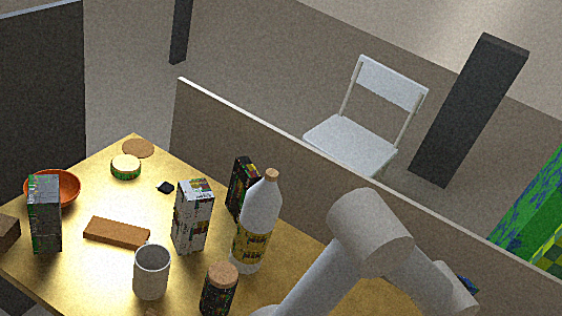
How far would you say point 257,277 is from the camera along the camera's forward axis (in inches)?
46.86

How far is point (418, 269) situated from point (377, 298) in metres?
0.472

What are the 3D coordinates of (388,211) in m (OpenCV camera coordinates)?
(0.170, 0.086, 0.741)

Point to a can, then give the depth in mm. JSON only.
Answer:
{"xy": [125, 167], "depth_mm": 1338}

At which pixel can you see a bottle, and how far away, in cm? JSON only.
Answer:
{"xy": [255, 224], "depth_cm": 107.8}

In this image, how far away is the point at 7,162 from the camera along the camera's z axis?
1.420 metres

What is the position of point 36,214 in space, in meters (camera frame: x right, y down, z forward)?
(-0.532, 0.124, 1.009)

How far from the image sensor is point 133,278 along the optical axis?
3.417 ft

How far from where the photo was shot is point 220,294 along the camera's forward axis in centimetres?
99.7

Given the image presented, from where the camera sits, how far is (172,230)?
47.12 inches

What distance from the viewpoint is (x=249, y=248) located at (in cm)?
112.8

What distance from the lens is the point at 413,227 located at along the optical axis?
1.433 metres

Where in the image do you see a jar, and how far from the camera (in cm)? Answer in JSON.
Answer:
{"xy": [219, 290], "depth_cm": 99.1}

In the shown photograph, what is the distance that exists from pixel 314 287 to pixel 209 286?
0.304 meters

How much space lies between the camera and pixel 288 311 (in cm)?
82.0
